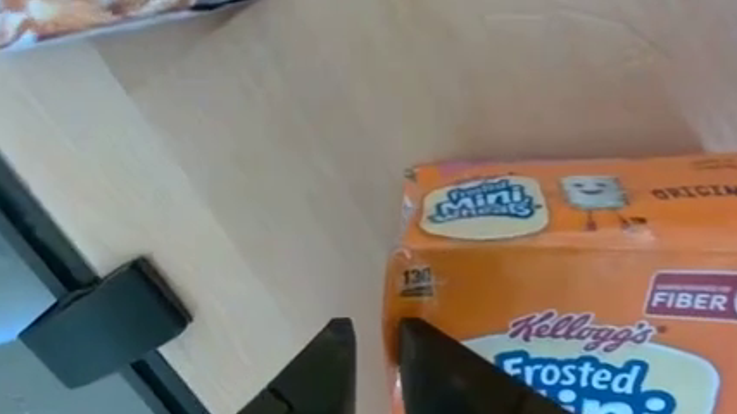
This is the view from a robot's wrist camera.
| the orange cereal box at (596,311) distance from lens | 0.092 meters. |
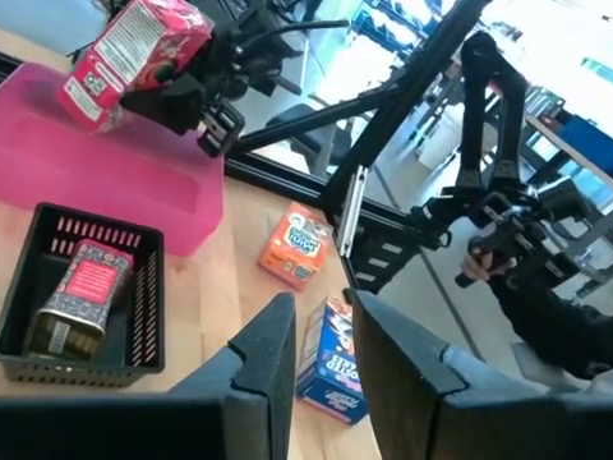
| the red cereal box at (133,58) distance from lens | 0.313 meters. |
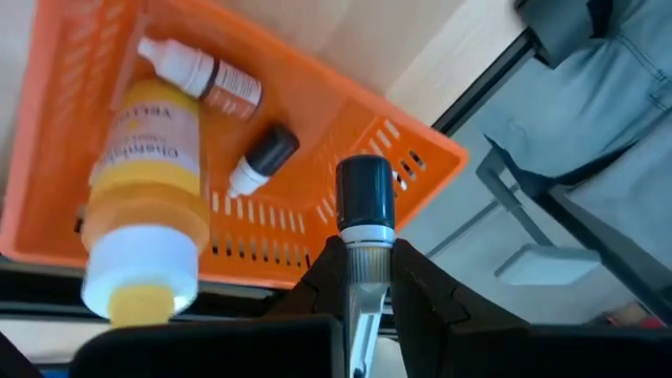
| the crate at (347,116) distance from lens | 0.184 meters. |
